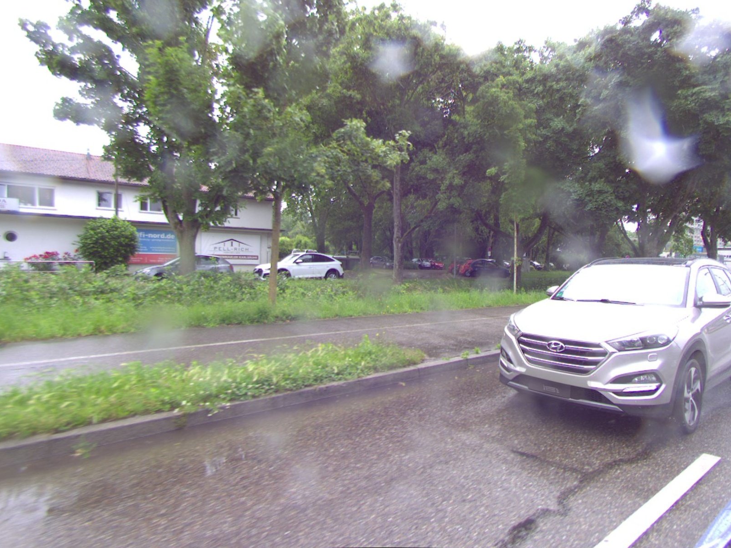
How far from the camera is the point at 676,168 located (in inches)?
808

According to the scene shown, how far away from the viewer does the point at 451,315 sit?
441 inches

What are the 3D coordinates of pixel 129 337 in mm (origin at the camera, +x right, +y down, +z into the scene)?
(-3818, 992, 7574)

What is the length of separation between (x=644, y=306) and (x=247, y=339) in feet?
19.1

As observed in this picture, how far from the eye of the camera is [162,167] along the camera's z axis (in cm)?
1729

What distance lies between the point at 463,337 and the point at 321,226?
50262 millimetres

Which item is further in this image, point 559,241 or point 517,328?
point 559,241

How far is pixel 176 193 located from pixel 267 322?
32.2ft

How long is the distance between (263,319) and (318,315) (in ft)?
4.38

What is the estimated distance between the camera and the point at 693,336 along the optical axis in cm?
409

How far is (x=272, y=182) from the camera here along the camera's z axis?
1022cm

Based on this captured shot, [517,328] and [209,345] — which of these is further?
[209,345]

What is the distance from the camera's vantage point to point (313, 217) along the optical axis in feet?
182

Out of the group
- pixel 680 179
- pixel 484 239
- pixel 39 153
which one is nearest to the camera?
pixel 680 179

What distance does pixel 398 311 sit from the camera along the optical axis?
11.6 m

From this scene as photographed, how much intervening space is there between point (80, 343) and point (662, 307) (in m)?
7.86

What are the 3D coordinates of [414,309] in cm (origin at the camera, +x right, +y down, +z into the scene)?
(134, 92, 1221)

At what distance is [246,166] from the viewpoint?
338 inches

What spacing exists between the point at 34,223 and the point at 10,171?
9296 mm

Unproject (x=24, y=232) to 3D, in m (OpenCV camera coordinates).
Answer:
(-17.41, -2.05, 24.14)

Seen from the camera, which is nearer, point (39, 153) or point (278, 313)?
point (278, 313)

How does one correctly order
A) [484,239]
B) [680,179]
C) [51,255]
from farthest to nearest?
[484,239] > [51,255] > [680,179]

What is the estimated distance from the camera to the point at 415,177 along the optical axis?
23.1 metres
